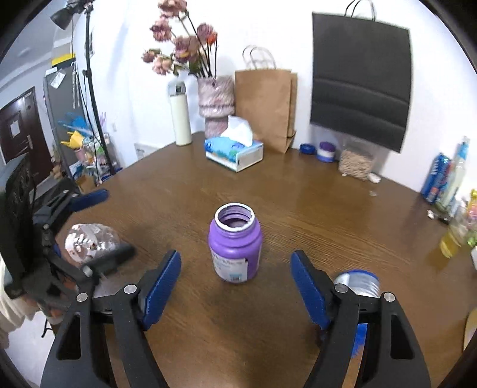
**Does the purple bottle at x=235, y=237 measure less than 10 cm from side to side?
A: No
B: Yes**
B

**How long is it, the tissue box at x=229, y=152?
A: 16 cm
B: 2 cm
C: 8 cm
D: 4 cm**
A

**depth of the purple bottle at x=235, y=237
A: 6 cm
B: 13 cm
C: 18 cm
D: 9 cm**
C

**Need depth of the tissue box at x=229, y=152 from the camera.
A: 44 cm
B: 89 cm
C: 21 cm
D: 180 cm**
A

